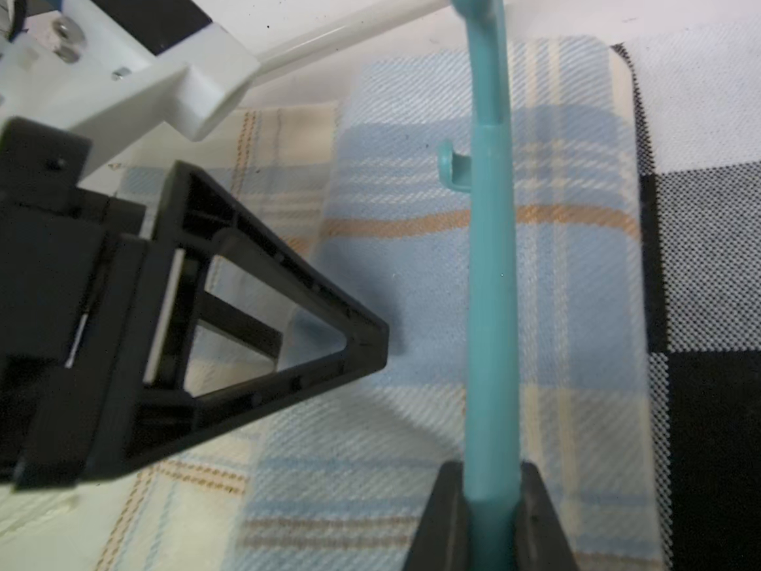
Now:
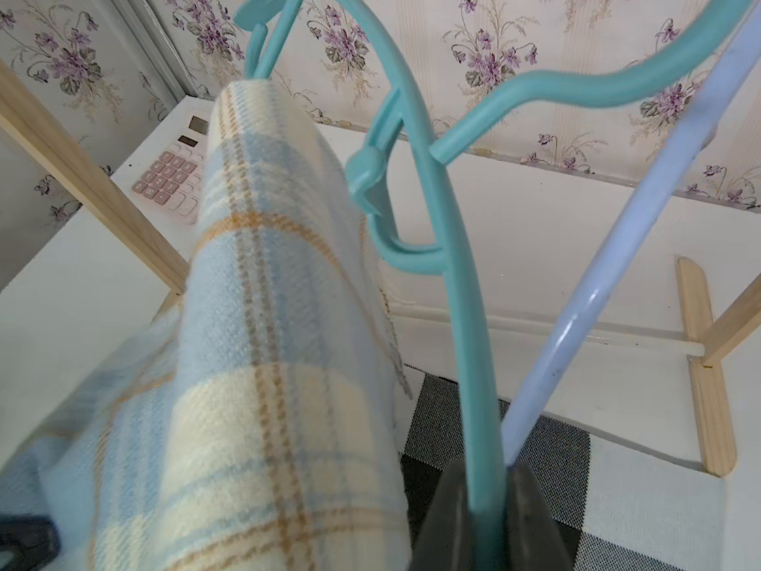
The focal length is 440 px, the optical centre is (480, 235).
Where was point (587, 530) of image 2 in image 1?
[666, 169]
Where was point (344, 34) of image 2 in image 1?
out of view
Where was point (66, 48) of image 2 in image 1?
out of view
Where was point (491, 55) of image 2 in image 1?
out of view
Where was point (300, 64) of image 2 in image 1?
out of view
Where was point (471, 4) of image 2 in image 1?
out of view
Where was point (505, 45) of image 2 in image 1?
out of view
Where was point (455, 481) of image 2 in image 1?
on the gripper
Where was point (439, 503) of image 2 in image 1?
on the gripper
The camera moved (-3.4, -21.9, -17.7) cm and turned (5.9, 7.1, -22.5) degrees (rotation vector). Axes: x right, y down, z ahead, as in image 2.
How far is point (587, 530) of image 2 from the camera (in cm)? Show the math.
Same point in image 1: (666, 169)
Lens distortion: small, but non-square pixels can throw off triangulation
Estimated depth ~ 38.4 cm
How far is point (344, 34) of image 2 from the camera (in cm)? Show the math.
Same point in image 1: out of view, so can't triangulate
Estimated depth ~ 60.0 cm
